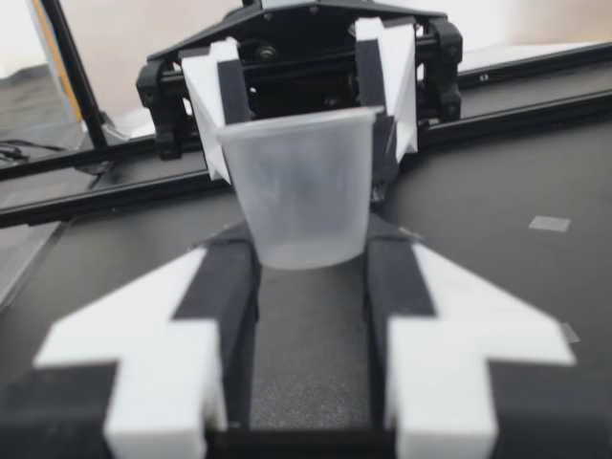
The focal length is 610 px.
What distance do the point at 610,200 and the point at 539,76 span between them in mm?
342

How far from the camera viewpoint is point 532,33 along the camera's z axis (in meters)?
0.902

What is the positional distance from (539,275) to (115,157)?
2.111 feet

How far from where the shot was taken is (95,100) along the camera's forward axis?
84.5 centimetres

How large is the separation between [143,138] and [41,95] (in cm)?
480.4

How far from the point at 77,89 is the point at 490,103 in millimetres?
533

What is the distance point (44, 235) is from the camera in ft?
2.260

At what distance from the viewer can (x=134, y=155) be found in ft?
2.863

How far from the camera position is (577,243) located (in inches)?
17.55

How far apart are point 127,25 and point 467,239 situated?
2.014ft

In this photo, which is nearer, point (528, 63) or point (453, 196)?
point (453, 196)

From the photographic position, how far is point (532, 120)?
64.1 centimetres

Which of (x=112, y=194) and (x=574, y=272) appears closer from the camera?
(x=574, y=272)

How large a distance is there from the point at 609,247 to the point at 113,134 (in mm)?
677

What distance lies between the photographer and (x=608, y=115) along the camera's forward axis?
2.108ft

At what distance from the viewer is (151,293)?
0.265 ft

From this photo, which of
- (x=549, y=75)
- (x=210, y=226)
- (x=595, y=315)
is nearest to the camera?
(x=595, y=315)

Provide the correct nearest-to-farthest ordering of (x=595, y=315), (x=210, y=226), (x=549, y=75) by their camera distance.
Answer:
(x=595, y=315) < (x=210, y=226) < (x=549, y=75)

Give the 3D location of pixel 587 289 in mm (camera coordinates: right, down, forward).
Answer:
(185, 33, 396)

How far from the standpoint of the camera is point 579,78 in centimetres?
73.7

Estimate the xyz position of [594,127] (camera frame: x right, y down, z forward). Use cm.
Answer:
(29.9, -11.3, 62.4)

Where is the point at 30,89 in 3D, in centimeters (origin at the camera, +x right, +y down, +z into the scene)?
(-230.3, -125.5, 512.5)

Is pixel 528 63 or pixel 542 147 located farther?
pixel 528 63
